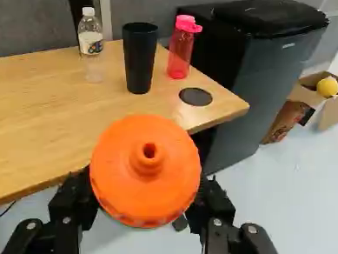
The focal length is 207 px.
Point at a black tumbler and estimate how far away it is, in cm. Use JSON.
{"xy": [141, 56], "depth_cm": 49.8}
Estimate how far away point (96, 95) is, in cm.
57.5
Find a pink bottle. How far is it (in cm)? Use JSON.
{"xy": [181, 46], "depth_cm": 57.5}
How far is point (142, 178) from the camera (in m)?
0.107
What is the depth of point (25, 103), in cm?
54.1
